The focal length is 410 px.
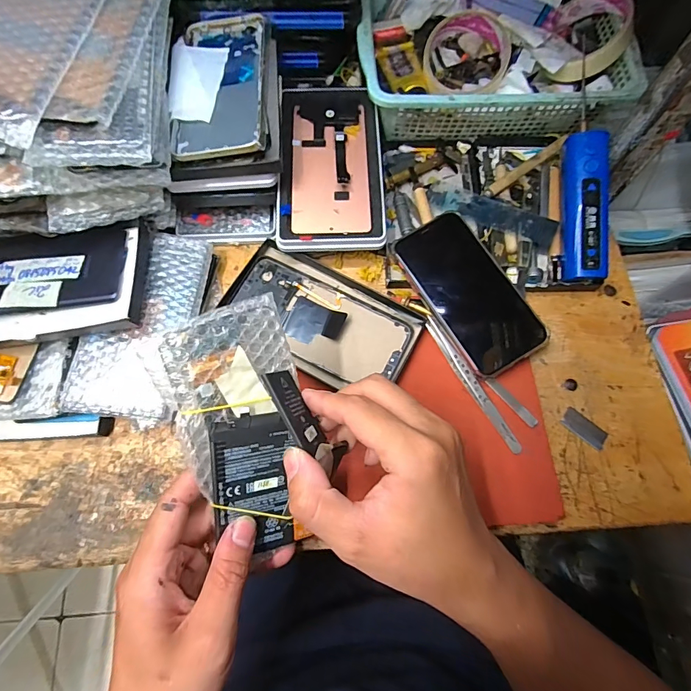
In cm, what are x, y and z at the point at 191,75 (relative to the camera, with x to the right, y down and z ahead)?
(-13.6, -23.9, 36.2)

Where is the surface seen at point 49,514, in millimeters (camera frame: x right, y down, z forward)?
(-236, 135, 326)

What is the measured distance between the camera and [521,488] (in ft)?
1.07

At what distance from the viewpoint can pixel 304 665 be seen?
40.1cm

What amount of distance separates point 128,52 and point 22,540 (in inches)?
15.04

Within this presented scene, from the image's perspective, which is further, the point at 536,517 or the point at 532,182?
the point at 532,182

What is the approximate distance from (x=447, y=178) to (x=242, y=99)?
21.6cm

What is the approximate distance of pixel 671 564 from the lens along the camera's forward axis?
43.3 cm

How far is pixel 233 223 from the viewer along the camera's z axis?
40.0cm

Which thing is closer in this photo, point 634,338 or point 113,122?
point 113,122

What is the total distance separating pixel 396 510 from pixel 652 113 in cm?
35.4

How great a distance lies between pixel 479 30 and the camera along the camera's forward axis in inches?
16.39

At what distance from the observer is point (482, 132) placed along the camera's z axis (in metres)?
0.42

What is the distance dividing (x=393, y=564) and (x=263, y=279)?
0.885 ft

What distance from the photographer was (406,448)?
207 mm

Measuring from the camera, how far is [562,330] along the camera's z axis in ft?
1.25

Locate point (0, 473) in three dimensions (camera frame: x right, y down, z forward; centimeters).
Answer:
(-28.3, 10.5, 33.6)

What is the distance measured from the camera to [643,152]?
1.136ft

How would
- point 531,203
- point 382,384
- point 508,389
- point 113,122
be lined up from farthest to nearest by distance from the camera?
point 531,203 → point 508,389 → point 113,122 → point 382,384

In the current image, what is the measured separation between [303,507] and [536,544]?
82.7 centimetres

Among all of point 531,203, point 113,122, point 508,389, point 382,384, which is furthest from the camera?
point 531,203

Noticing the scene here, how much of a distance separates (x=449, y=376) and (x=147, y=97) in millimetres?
325

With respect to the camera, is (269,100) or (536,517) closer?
(536,517)
